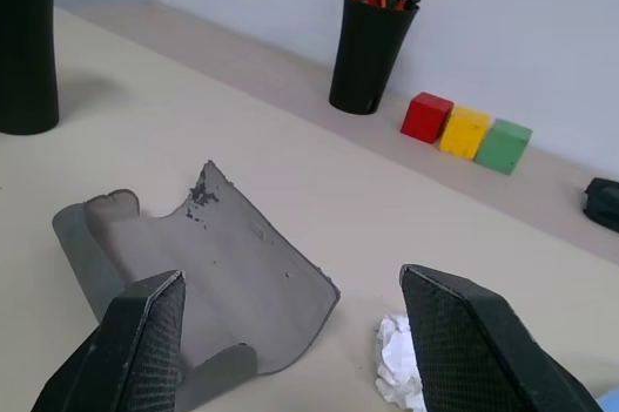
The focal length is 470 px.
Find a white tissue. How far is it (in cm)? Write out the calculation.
Location: (398, 382)
Endpoints: (385, 317), (403, 409)
Size in pixels = sqrt((403 - 385)^2 + (409 - 317)^2) = 94 px
Physical size: about 4.6 cm
Distance = focal length * physical size / size in pixels = 470 * 4.6 / 94 = 23.0 cm
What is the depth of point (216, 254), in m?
0.303
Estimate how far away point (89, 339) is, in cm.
7.0
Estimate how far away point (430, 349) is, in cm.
8.7
